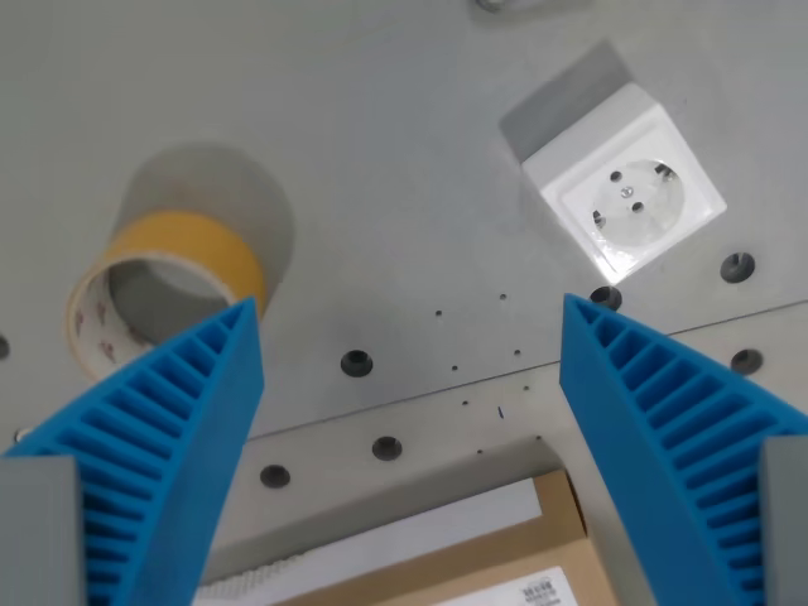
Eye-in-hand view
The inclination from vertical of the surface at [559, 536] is 4°.
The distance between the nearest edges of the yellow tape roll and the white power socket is 14.1 centimetres.
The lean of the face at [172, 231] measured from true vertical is 2°.
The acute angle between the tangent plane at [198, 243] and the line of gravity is 1°.
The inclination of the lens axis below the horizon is 64°.
